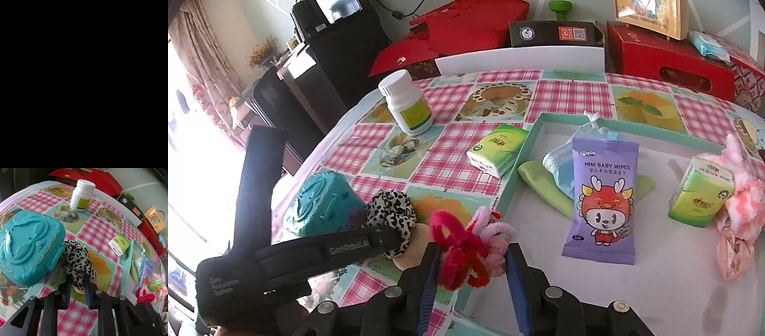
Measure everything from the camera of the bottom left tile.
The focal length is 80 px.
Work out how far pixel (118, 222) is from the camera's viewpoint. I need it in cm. Its depth is about 28.6 cm.
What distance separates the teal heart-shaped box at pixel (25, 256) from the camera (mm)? Its depth is about 51 mm.
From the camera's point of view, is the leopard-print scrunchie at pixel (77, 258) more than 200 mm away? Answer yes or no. no
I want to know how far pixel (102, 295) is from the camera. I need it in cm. About 7.0 cm from the camera.
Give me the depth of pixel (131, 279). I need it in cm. The depth is 18.5 cm.
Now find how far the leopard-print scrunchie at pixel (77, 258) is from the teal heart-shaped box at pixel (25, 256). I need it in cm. Best guess: 7.2 cm.
